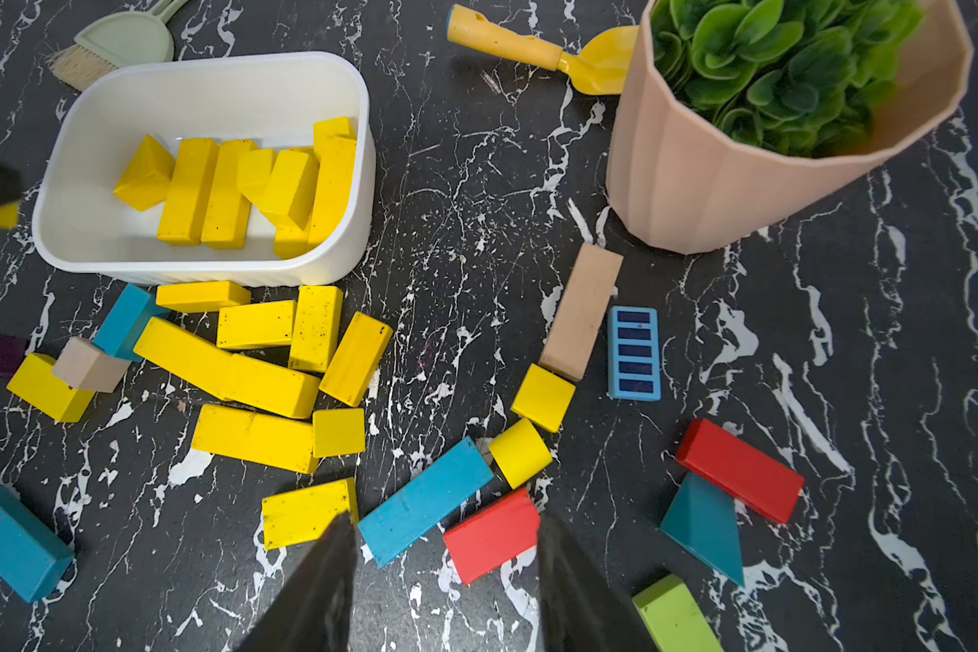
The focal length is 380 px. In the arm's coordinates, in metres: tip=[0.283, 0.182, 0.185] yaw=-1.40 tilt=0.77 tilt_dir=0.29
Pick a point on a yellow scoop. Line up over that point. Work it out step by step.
Yellow scoop: at (598, 66)
Spot straight below the gripper: (479, 479)
Gap right in the picture ≈ 0.105 m
Gap up in the picture ≈ 0.303 m
Picture right, in the arm's axes = (cos(yaw), sin(yaw)) = (cos(-1.40), sin(-1.40)) = (0.170, -0.985)
Picture up, in the arm's axes = (-sin(yaw), cos(yaw)) = (0.985, 0.170)
Move = gap right × picture right + gap up × picture up = 0.105 × (0.170, -0.985) + 0.303 × (0.985, 0.170) = (0.316, -0.052) m
New position = tip + move = (0.283, 0.182) + (0.316, -0.052) = (0.599, 0.130) m
Distance to move = √(0.316² + (-0.052)²) = 0.320 m
Lined up already (within 0.02 m)? 0.320 ≥ 0.02, so no
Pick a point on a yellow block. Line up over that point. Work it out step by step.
Yellow block: at (362, 346)
Spot straight below the gripper: (479, 479)
Gap right in the picture ≈ -0.082 m
Gap up in the picture ≈ 0.082 m
Picture right, in the arm's axes = (cos(yaw), sin(yaw)) = (cos(-1.40), sin(-1.40)) = (0.170, -0.985)
Picture up, in the arm's axes = (-sin(yaw), cos(yaw)) = (0.985, 0.170)
Move = gap right × picture right + gap up × picture up = -0.082 × (0.170, -0.985) + 0.082 × (0.985, 0.170) = (0.067, 0.095) m
New position = tip + move = (0.283, 0.182) + (0.067, 0.095) = (0.350, 0.277) m
Distance to move = √(0.067² + 0.095²) = 0.116 m
Lined up already (within 0.02 m)? 0.116 ≥ 0.02, so no
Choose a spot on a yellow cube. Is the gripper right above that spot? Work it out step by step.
Yellow cube: at (545, 394)
Spot straight below the gripper: (479, 479)
Gap right in the picture ≈ 0.043 m
Gap up in the picture ≈ 0.048 m
Picture right, in the arm's axes = (cos(yaw), sin(yaw)) = (cos(-1.40), sin(-1.40)) = (0.170, -0.985)
Picture up, in the arm's axes = (-sin(yaw), cos(yaw)) = (0.985, 0.170)
Move = gap right × picture right + gap up × picture up = 0.043 × (0.170, -0.985) + 0.048 × (0.985, 0.170) = (0.055, -0.034) m
New position = tip + move = (0.283, 0.182) + (0.055, -0.034) = (0.338, 0.148) m
Distance to move = √(0.055² + (-0.034)²) = 0.065 m
Lined up (within 0.02 m)? 0.065 ≥ 0.02, so no
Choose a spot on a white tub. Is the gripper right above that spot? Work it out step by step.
White tub: at (244, 97)
Spot straight below the gripper: (479, 479)
Gap right in the picture ≈ -0.188 m
Gap up in the picture ≈ 0.275 m
Picture right, in the arm's axes = (cos(yaw), sin(yaw)) = (cos(-1.40), sin(-1.40)) = (0.170, -0.985)
Picture up, in the arm's axes = (-sin(yaw), cos(yaw)) = (0.985, 0.170)
Move = gap right × picture right + gap up × picture up = -0.188 × (0.170, -0.985) + 0.275 × (0.985, 0.170) = (0.239, 0.232) m
New position = tip + move = (0.283, 0.182) + (0.239, 0.232) = (0.522, 0.414) m
Distance to move = √(0.239² + 0.232²) = 0.333 m
Lined up (within 0.02 m)? 0.333 ≥ 0.02, so no
